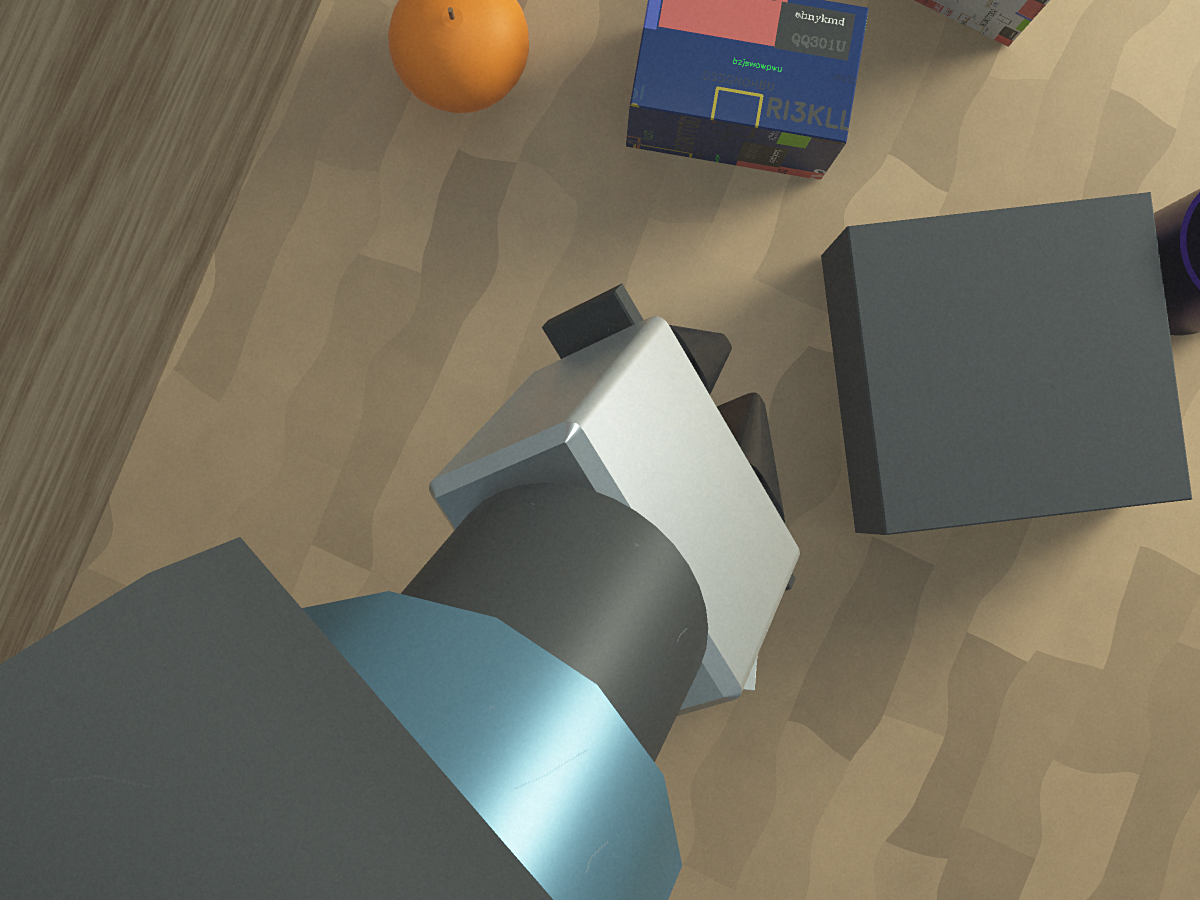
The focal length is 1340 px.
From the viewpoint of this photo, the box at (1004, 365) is 64.5 centimetres away.
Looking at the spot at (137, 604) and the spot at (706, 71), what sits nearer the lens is the spot at (137, 604).
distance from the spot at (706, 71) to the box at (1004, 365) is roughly 20.2 centimetres
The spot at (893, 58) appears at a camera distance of 72.8 centimetres.
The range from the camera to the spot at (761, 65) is 65.2 centimetres.
